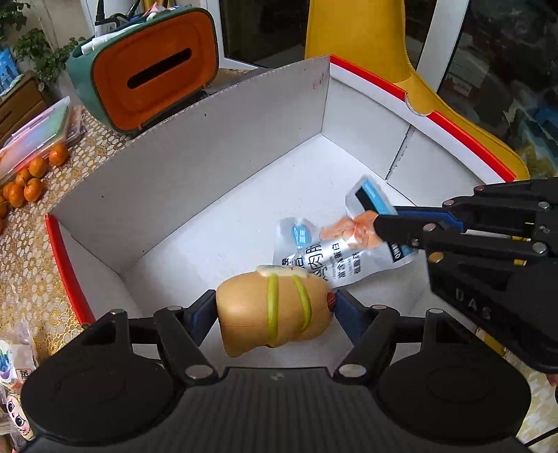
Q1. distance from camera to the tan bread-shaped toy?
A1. 12.5 centimeters

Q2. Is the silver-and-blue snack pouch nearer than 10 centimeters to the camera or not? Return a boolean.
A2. False

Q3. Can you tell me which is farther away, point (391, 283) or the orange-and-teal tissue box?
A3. The orange-and-teal tissue box

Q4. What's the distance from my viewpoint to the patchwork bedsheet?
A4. No patchwork bedsheet in view

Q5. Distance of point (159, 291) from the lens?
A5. 20.6 centimeters

